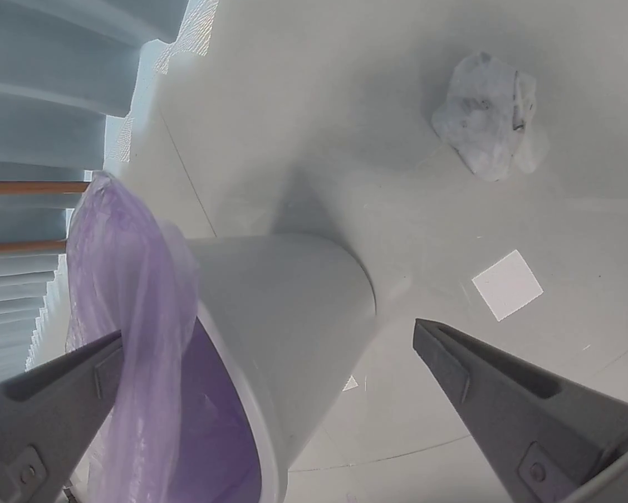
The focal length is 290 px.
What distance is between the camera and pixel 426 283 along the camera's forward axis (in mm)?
298

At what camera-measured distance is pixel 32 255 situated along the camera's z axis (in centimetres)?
64.3

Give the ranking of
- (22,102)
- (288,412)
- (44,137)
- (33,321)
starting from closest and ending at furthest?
(288,412)
(22,102)
(44,137)
(33,321)

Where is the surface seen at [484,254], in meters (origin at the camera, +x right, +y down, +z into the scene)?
(0.167, 0.008, 0.267)

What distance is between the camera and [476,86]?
197 millimetres

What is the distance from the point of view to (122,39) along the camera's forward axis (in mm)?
386

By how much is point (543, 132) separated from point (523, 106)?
8.4 cm

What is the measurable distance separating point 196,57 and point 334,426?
591 millimetres

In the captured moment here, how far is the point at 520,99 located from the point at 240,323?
23.7cm

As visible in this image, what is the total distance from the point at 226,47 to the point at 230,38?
1.5cm

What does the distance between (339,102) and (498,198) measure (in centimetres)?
20.6

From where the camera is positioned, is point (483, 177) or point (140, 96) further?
point (140, 96)

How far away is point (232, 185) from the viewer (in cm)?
41.0

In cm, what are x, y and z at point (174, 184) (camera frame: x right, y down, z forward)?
(-24.5, -11.3, 46.1)

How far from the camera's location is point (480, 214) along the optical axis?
26.5 centimetres

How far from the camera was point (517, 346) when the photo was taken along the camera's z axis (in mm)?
260

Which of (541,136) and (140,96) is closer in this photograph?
(541,136)

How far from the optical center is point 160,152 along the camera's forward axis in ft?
1.524

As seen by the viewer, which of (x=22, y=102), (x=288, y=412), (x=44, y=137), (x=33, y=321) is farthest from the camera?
(x=33, y=321)

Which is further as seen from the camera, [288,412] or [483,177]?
[483,177]

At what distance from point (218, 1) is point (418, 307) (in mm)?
537

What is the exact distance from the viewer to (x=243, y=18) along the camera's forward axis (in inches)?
13.15

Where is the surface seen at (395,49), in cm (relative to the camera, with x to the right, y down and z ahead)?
(9.8, -22.0, 26.8)
